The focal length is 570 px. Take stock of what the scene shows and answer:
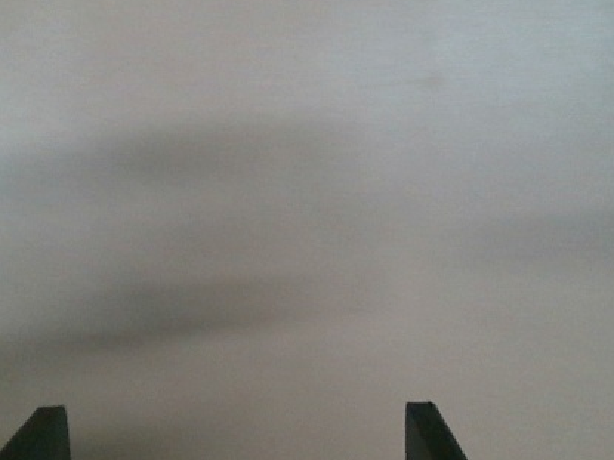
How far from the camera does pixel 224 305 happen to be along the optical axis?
356 millimetres

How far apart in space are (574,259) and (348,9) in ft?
0.643

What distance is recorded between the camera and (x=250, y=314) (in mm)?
357

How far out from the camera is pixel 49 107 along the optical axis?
329mm

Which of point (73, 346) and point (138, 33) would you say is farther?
point (73, 346)

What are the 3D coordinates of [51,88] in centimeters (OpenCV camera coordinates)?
(-15.1, -8.4, 32.7)

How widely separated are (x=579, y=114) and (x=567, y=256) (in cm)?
8.2

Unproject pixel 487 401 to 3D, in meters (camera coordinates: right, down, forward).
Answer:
(0.112, 0.107, 0.367)

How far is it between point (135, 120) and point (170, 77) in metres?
0.033

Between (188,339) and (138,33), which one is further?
(188,339)

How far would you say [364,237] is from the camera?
34.4 centimetres

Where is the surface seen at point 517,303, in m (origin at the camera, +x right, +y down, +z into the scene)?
(0.125, 0.044, 0.351)

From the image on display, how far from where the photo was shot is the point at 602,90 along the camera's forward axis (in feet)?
1.055

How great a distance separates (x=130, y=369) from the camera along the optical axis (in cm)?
36.7

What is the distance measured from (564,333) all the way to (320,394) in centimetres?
15.3

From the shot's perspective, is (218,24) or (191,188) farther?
(191,188)

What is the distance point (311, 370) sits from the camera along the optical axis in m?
0.365

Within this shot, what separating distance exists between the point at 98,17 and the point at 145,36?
0.030m

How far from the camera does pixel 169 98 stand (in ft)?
1.072

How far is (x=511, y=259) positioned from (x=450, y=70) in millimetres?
117

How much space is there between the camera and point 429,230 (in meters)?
0.342
